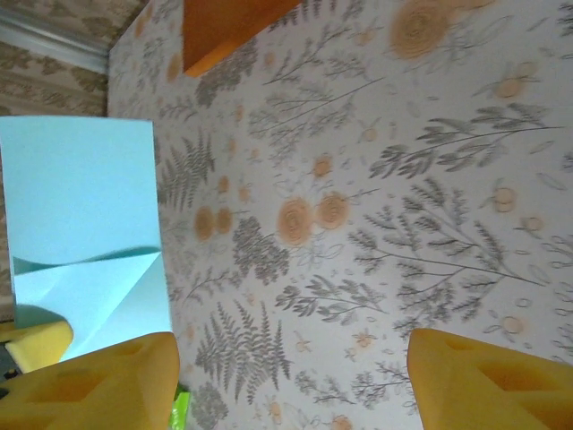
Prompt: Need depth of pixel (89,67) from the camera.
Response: That's 0.722m.

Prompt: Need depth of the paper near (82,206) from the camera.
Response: That's 0.235m.

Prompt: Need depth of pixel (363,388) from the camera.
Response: That's 0.246m.

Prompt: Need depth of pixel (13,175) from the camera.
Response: That's 0.219m.

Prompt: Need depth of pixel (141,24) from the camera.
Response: That's 0.590m.

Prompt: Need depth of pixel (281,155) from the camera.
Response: That's 0.321m.

